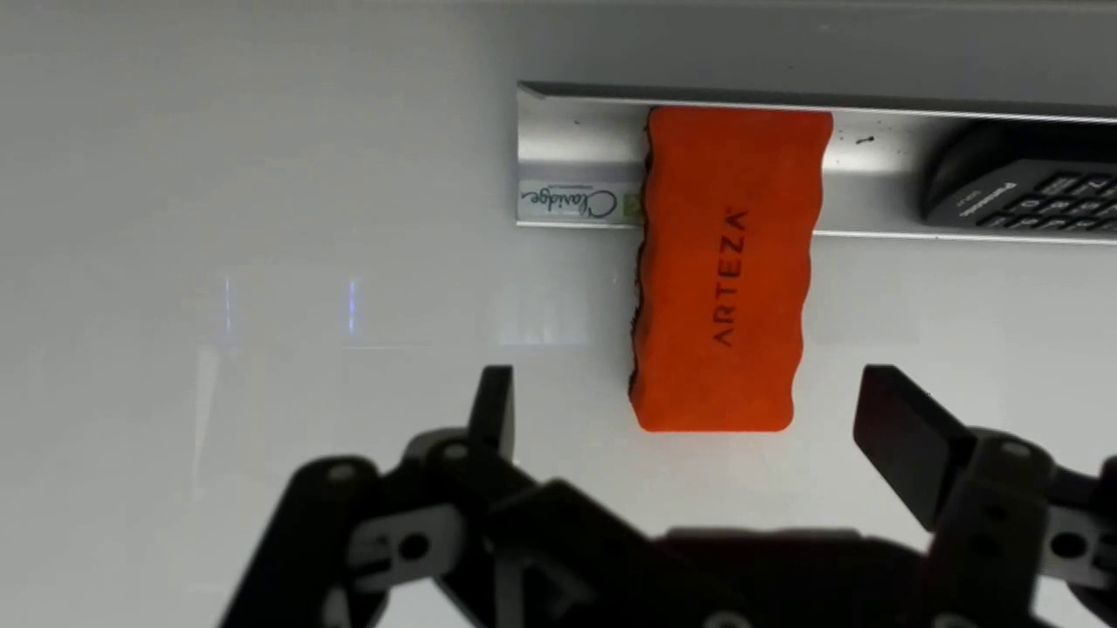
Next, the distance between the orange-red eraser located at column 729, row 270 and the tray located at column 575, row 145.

7.6cm

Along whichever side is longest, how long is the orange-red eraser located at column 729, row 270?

10.6cm

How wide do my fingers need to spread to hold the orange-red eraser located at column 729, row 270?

5.6cm

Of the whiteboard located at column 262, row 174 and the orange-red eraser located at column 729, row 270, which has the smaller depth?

The orange-red eraser

